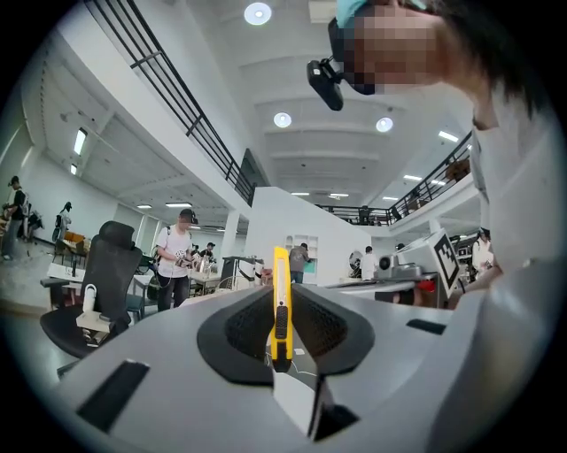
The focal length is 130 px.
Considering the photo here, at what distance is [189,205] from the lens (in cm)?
318.6

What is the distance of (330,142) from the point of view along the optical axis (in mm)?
4712

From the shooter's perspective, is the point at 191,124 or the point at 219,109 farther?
the point at 219,109

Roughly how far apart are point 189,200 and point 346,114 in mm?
5838

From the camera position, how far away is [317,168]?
6059 millimetres

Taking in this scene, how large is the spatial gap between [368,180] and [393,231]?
3.044 m

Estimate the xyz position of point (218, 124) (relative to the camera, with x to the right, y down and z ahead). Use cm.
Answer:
(-153.1, -241.2, 263.4)

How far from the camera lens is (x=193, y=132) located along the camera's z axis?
198.5 centimetres

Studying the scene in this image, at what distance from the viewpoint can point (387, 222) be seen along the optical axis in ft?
17.344

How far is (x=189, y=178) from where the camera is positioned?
2.306 m

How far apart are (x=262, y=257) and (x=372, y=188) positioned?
6.744 m

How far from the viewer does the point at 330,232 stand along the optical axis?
3.841 metres

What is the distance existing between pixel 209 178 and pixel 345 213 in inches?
237.64

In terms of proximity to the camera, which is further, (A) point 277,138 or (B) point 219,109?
(A) point 277,138

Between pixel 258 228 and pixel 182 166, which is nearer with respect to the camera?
pixel 182 166

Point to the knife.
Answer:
(280, 304)

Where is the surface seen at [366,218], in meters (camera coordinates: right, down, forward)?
(3.878, -0.241, 5.530)

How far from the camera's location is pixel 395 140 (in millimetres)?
3814
